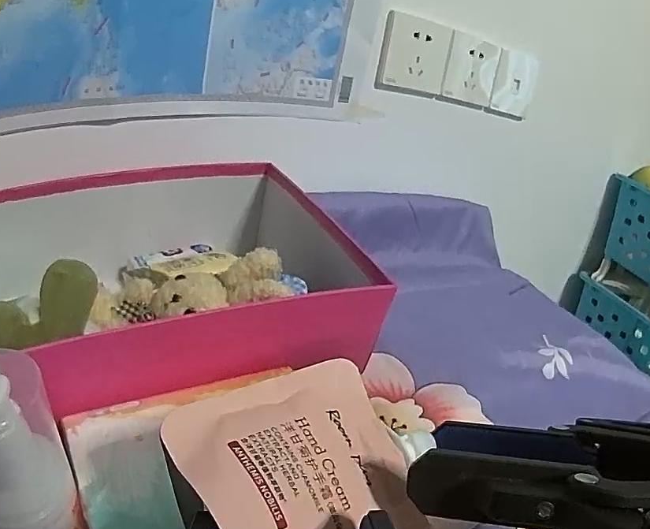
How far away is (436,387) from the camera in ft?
1.121

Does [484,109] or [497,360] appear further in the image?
[484,109]

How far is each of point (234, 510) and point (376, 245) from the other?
444 mm

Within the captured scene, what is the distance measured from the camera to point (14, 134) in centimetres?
32.7

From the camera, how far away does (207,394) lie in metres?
0.228

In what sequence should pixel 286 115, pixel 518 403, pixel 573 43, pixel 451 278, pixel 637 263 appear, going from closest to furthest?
pixel 518 403 < pixel 286 115 < pixel 451 278 < pixel 573 43 < pixel 637 263

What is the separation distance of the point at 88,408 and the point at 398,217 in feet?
1.363

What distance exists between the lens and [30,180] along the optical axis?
0.353 meters

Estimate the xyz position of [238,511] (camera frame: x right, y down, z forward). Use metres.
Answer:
(-0.021, 0.059, 0.106)

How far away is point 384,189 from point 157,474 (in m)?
0.440

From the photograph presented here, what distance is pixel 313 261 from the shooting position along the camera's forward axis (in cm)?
34.9

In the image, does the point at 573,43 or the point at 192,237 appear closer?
the point at 192,237

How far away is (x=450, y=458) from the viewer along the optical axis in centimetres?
12.3

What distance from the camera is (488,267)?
0.584 meters

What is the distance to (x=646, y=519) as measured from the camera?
8.2 centimetres

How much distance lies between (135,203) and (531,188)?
1.862 feet

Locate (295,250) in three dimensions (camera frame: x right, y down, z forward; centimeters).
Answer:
(-2.2, -1.1, 36.8)

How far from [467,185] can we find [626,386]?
323 mm

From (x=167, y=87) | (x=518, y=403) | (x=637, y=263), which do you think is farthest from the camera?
(x=637, y=263)

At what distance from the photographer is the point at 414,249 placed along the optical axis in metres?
0.563

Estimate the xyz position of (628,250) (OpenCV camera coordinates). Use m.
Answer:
(0.568, -0.065, 0.798)

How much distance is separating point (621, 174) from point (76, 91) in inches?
34.91

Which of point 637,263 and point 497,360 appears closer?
point 497,360
